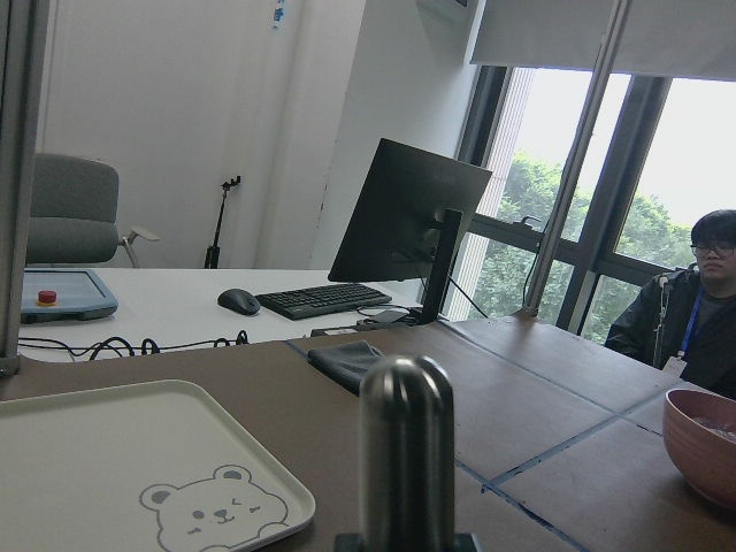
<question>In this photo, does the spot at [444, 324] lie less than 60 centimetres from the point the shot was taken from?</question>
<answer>No.</answer>
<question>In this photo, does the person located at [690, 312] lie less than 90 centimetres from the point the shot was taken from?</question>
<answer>No.</answer>
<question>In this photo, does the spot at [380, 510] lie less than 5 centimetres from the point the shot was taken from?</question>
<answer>No.</answer>
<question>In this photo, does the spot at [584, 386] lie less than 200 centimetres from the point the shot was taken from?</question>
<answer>Yes.</answer>
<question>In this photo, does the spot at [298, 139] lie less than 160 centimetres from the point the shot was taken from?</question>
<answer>No.</answer>
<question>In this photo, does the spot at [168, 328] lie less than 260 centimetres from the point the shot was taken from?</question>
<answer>Yes.</answer>
